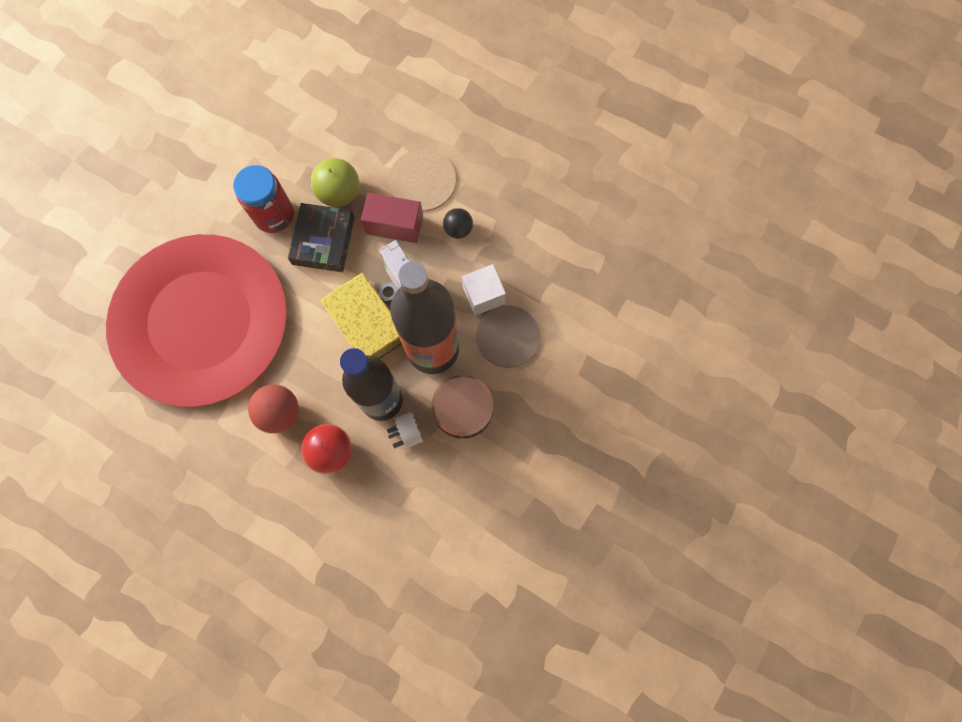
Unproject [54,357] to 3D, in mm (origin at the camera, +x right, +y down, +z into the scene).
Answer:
(-613, -5, 1059)

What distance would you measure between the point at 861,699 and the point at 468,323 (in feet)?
2.345

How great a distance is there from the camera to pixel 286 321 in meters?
1.070

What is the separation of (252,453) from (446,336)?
1.121ft

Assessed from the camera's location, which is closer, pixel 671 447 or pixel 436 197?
pixel 671 447

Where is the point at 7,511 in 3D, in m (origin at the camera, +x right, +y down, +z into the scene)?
(-0.648, 0.206, 1.007)

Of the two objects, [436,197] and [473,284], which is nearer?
[473,284]

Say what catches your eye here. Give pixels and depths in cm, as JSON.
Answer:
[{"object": "can", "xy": [462, 406], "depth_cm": 100.3}, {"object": "coaster", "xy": [507, 336], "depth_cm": 105.9}]

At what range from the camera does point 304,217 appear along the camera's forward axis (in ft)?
3.540

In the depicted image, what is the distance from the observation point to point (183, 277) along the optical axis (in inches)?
42.61

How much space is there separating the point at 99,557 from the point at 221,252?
0.453 meters

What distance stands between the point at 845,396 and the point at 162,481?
961 mm

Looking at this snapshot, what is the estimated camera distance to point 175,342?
3.474ft

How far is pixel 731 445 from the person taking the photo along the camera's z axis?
3.359 ft

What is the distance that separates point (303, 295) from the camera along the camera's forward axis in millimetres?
1079

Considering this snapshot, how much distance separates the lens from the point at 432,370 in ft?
3.378

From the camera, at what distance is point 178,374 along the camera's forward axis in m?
1.045
